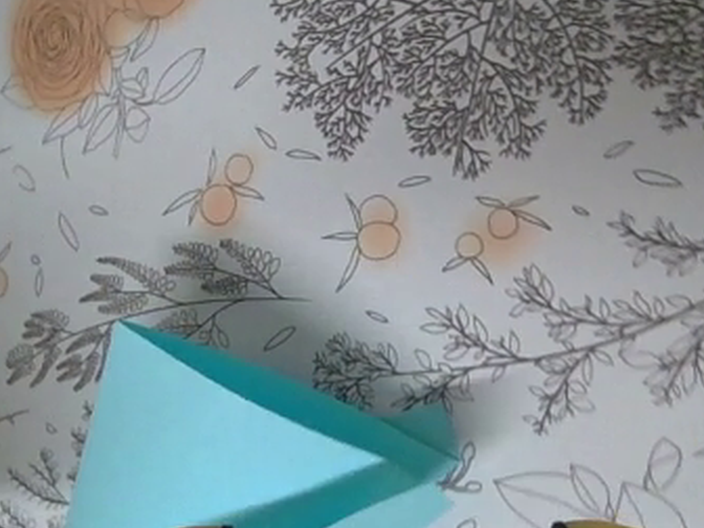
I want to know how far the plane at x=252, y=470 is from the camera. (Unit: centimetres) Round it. around 18 centimeters
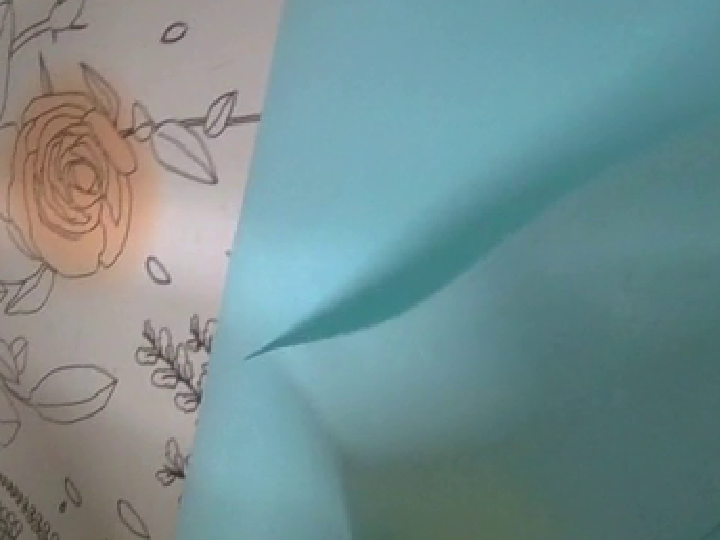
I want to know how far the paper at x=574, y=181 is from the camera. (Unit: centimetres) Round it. around 8 centimeters
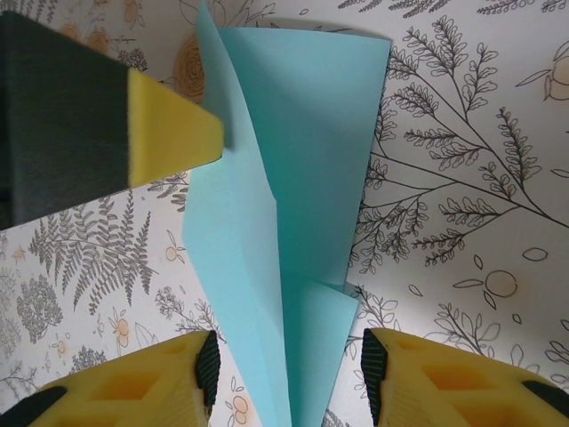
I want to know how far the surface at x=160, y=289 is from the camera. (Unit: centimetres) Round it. around 20 centimeters
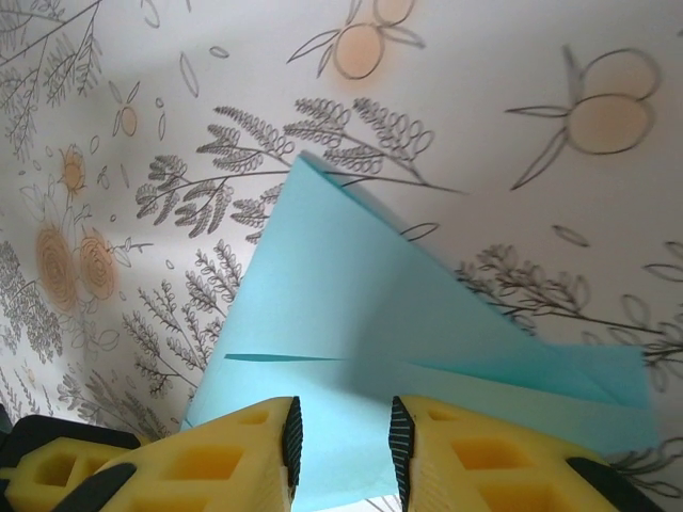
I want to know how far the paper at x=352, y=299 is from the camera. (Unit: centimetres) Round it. around 10 centimeters
